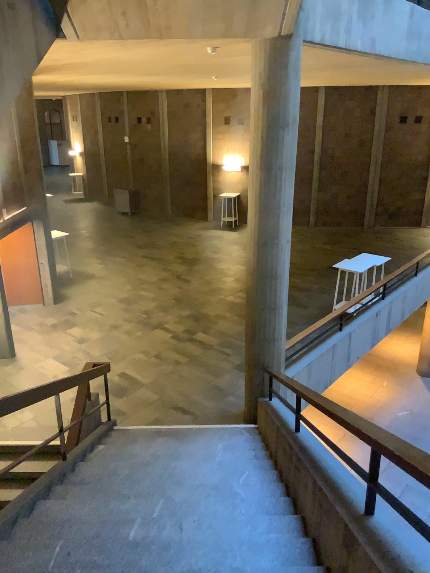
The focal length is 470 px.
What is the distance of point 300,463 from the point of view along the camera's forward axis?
3.37 metres

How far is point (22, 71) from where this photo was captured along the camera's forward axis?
389 cm

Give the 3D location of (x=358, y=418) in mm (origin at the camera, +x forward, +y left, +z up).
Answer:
(2227, -677, -650)

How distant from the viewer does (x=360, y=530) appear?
2031 mm

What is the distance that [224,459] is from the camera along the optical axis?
15.6 feet

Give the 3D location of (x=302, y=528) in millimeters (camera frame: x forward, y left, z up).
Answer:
(3025, -563, -1582)

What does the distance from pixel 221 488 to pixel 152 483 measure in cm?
59

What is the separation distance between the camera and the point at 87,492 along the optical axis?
12.3 feet

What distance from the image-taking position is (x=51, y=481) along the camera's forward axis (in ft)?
12.8

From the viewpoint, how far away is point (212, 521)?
10.2ft

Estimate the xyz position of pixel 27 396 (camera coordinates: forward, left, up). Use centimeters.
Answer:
(349, 138, -85)

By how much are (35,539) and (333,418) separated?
1.97 metres

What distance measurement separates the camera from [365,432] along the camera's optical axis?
6.77 feet

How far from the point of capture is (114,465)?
449 centimetres
